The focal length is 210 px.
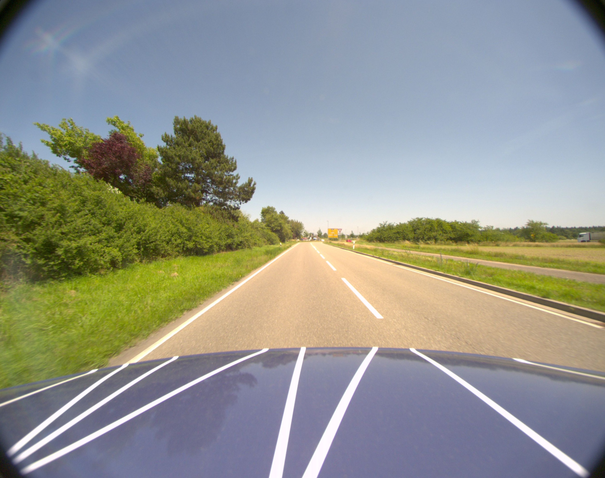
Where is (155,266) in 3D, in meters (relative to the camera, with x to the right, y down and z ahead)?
(-6.72, 1.14, 9.66)

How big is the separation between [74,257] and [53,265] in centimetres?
52

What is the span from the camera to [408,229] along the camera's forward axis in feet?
216

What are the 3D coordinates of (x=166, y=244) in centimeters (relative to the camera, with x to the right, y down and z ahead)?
(-775, 20, 1197)

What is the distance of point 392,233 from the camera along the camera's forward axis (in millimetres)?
67534

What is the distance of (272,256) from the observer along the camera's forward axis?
17.2 m

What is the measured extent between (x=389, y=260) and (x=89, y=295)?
14.5 m

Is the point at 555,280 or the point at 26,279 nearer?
the point at 26,279

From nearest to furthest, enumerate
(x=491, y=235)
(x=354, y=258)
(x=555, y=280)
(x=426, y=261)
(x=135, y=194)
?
1. (x=555, y=280)
2. (x=426, y=261)
3. (x=354, y=258)
4. (x=135, y=194)
5. (x=491, y=235)

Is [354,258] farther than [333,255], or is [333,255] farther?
[333,255]

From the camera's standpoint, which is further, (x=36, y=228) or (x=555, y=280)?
(x=555, y=280)

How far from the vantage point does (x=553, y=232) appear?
59.7 metres

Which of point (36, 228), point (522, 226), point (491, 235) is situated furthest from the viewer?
point (522, 226)

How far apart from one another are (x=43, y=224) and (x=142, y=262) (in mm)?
4173

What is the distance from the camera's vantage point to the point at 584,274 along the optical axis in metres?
9.18

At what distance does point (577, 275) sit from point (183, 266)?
17587 millimetres

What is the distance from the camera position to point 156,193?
60.0 ft

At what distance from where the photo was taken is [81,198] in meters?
7.94

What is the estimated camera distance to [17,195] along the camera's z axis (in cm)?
596

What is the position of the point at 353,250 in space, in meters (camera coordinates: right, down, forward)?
(5.95, 1.09, 25.10)

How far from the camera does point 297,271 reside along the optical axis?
10573 millimetres

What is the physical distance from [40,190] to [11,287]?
3.19 m

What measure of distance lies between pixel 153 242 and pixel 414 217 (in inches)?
2898
